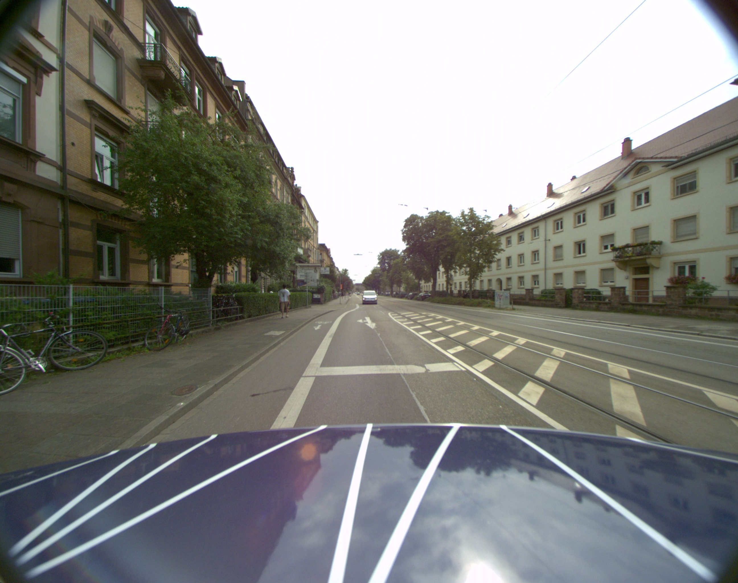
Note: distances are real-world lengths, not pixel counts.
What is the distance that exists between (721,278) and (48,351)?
2926 cm

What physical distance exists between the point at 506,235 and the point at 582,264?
13.8 meters

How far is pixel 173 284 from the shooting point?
1382cm

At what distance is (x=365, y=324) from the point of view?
1234cm

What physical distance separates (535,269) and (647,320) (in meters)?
20.1

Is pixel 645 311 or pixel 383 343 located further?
pixel 645 311

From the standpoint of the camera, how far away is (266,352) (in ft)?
22.1

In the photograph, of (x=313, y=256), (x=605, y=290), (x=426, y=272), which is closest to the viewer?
(x=605, y=290)

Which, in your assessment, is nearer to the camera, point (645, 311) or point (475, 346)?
point (475, 346)

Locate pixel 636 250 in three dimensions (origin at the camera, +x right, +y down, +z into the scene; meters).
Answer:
(21.22, -3.52, 20.66)

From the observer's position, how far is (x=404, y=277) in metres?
59.4

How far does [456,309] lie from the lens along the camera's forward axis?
22311 millimetres

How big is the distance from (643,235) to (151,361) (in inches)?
1205

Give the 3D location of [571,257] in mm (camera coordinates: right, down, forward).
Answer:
(20773, -3805, 26749)

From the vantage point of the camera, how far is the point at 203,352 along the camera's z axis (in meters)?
6.63

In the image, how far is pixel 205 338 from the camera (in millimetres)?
8398

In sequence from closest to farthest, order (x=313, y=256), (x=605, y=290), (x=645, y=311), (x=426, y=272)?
(x=645, y=311) → (x=605, y=290) → (x=426, y=272) → (x=313, y=256)

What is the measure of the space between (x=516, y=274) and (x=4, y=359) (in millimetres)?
41313

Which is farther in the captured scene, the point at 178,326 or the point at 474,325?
the point at 474,325

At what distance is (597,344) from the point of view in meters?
8.13

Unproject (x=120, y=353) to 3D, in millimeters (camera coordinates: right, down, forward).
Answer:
(-5434, 1290, 5630)

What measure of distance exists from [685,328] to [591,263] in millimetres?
16392

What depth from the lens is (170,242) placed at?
807cm
